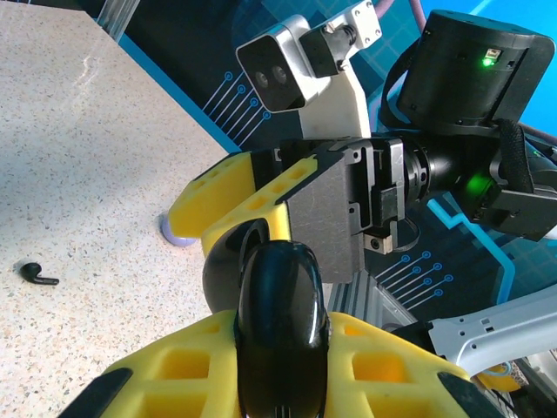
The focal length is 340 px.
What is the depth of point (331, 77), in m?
0.182
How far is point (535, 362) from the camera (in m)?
1.066
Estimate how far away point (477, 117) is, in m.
0.201
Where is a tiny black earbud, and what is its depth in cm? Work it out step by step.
Pixel: (30, 272)
Edge pixels: (24, 265), (48, 284)
Apparent size = sqrt((48 - 24)^2 + (284 - 265)^2) = 31 px
Actual size ≈ 2.6 cm
Depth = focal length * actual size / apparent size = 340 * 2.6 / 31 = 28.5 cm
